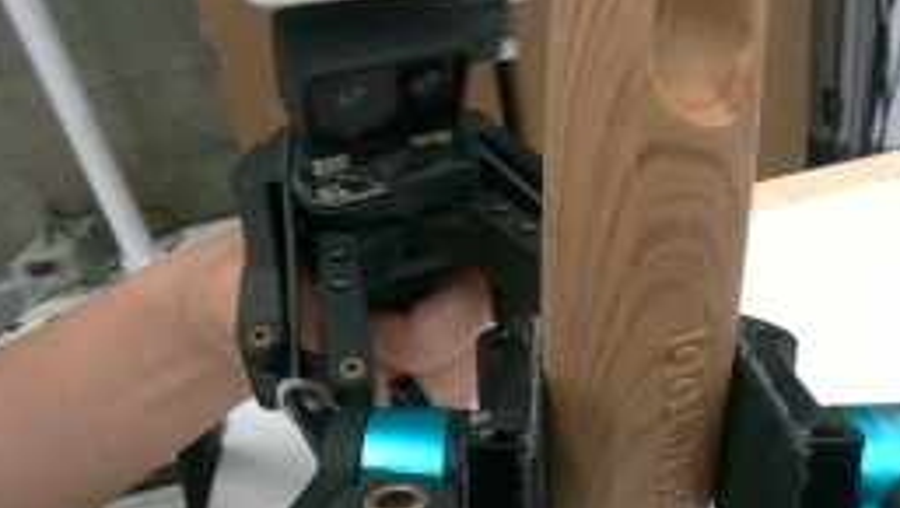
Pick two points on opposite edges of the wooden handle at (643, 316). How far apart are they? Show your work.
Actual size ≈ 2.2 cm
Edges: (543, 313), (736, 320)
Size in the image = √((736 − 543)² + (320 − 313)²) = 193 px
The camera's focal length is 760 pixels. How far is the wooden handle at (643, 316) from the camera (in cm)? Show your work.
Distance from the camera = focal length × actual size ÷ size in the image = 760 × 2.2 ÷ 193 = 8.7 cm
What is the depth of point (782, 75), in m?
1.92
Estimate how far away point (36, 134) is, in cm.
218.9
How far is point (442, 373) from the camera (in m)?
0.24
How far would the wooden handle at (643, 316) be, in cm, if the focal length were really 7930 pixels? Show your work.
Distance from the camera = focal length × actual size ÷ size in the image = 7930 × 2.2 ÷ 193 = 90.4 cm
